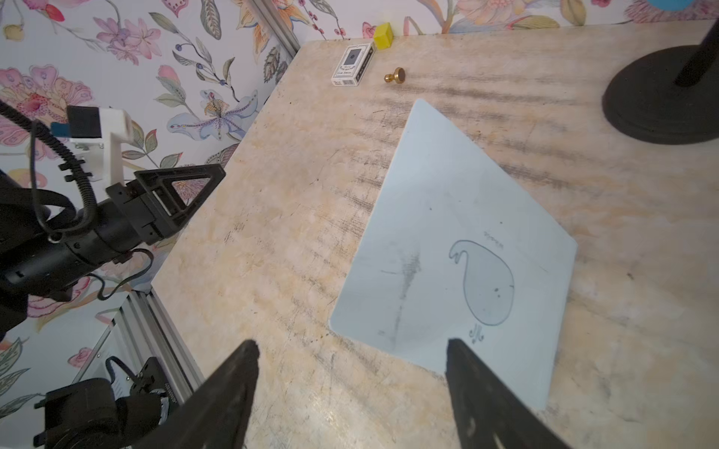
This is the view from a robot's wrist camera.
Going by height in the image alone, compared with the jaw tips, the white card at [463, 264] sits higher.
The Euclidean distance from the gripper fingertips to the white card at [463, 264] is 11.1 cm.
